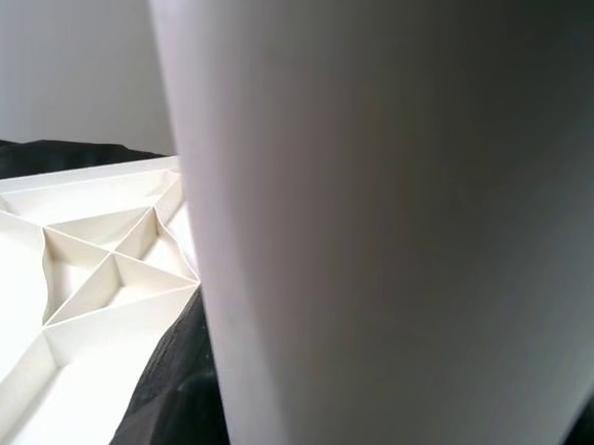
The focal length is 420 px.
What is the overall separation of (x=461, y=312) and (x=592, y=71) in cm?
2.9

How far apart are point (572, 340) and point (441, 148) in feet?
0.13

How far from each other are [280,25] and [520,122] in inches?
1.02

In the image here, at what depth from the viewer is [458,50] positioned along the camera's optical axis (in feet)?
0.13

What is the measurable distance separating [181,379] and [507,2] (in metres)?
0.06

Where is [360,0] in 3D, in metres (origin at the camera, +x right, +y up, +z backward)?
(0.006, 0.021, -0.038)

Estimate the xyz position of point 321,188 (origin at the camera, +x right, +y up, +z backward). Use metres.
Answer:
(0.003, 0.004, -0.046)

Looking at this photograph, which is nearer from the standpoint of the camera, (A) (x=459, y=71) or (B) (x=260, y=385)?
(A) (x=459, y=71)

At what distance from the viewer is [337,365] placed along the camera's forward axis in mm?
54

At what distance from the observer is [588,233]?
0.05 meters

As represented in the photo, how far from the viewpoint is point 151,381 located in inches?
2.48

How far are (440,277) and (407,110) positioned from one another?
0.77 inches

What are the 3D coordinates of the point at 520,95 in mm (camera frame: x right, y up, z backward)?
(22, 13, -40)

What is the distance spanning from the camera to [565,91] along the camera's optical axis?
4.0cm

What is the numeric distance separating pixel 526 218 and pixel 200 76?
0.131ft

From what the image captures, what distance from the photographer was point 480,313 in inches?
2.00

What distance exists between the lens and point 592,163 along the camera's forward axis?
0.04 meters

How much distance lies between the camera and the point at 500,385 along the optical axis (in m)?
0.06

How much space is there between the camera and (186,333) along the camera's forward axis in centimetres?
6.7
